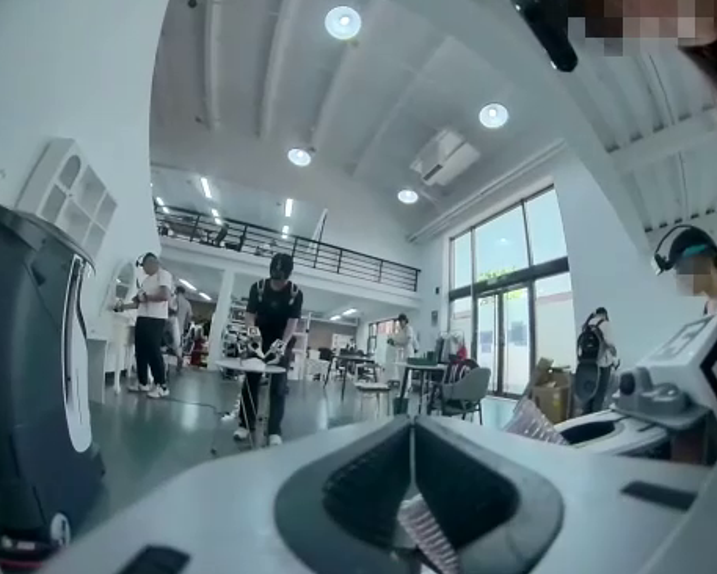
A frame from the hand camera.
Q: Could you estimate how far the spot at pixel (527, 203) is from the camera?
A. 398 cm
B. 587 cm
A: A. 398 cm
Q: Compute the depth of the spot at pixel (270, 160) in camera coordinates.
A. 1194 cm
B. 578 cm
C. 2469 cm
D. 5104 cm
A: B. 578 cm
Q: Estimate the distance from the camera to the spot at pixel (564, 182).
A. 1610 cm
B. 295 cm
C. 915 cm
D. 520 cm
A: B. 295 cm
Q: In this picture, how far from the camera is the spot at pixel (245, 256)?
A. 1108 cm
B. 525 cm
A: B. 525 cm
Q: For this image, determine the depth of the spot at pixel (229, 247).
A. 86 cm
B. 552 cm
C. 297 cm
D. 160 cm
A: B. 552 cm
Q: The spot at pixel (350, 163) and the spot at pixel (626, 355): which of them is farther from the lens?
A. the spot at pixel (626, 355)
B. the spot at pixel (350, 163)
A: B. the spot at pixel (350, 163)
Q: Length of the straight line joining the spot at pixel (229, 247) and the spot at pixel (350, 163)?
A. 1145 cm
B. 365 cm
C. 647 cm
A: B. 365 cm
